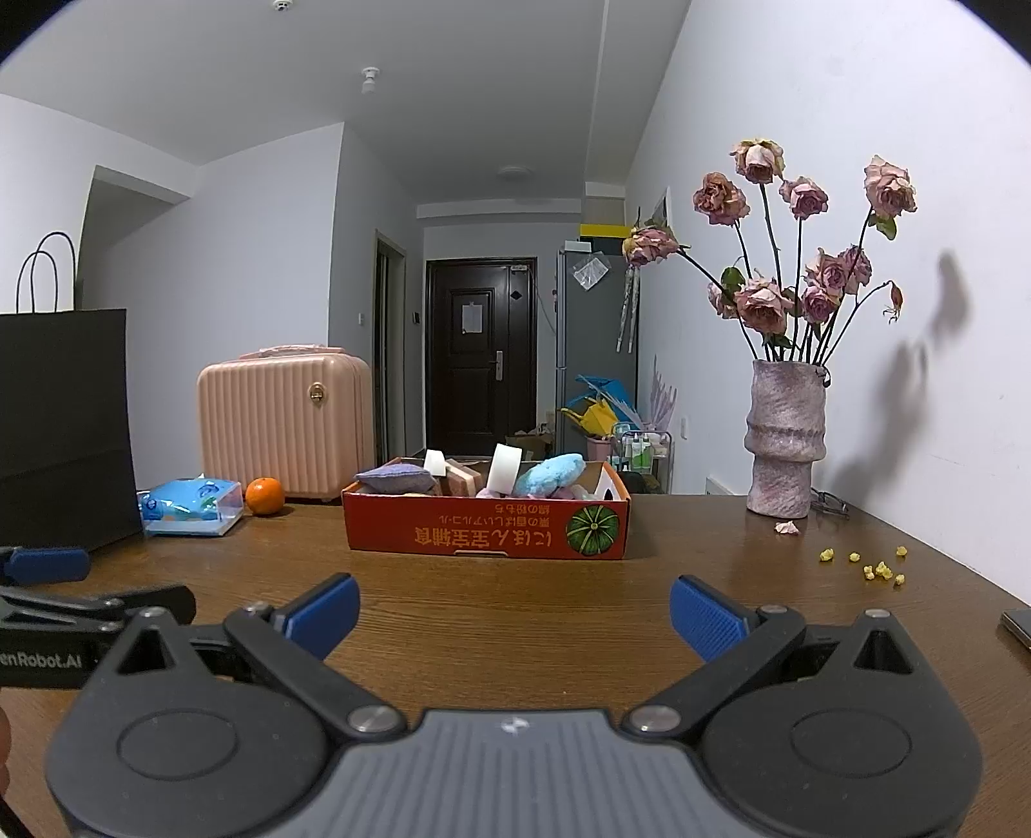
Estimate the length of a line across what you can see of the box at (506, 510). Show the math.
True size ~ 32.8 cm
Endpoints: (344, 510), (629, 510)
Size in pixels = 629 - 344 = 285 px
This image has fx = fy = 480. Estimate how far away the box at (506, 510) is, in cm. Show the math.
Distance from the camera = focal length * true size / size in pixels = 480 * 32.8 / 285 = 55.2 cm
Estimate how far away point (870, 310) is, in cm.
66.2
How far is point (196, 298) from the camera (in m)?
2.780
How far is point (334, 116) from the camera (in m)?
2.419
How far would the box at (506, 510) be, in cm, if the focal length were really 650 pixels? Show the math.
Distance from the camera = focal length * true size / size in pixels = 650 * 32.8 / 285 = 74.8 cm
